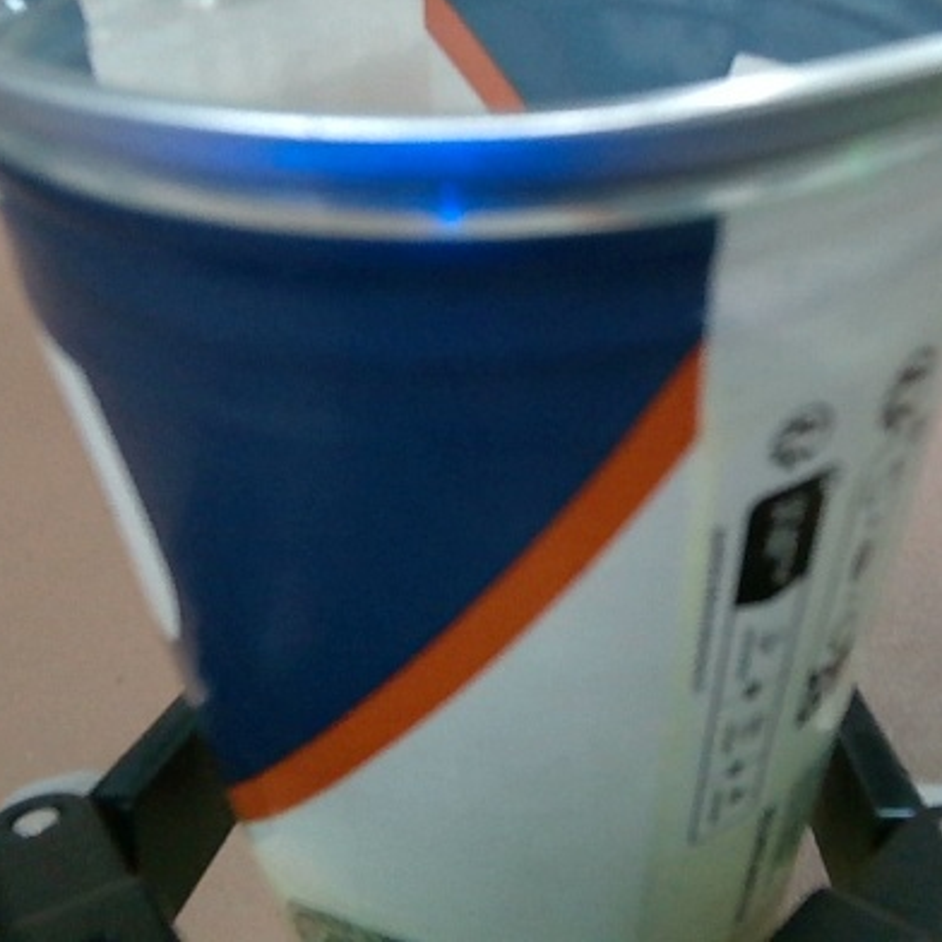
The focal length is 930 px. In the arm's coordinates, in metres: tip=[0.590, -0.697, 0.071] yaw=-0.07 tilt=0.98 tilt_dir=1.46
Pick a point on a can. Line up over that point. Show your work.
Can: at (510, 390)
Where the gripper would land: (530, 896)
Offset right in the image ≈ 0.000 m
Offset up in the image ≈ -0.030 m, ignoring height (the point only appears above the landing spot because of the viewpoint)
Image right, in the arm's axes = (cos(yaw), sin(yaw)) = (cos(-0.07), sin(-0.07)) = (0.998, -0.070)
Image up, in the arm's axes = (-sin(yaw), cos(yaw)) = (0.070, 0.998)
Move = offset right · image right + offset up · image up = 0.000 · (0.998, -0.070) + (-0.030) · (0.070, 0.998) = (-0.002, -0.030) m
New position = tip + move = (0.590, -0.697) + (-0.002, -0.030) = (0.588, -0.727) m
Length of the move = √((-0.002)² + (-0.030)²) = 0.030 m
Lined up to begin with (within 0.02 m)? 0.030 ≥ 0.02, so no
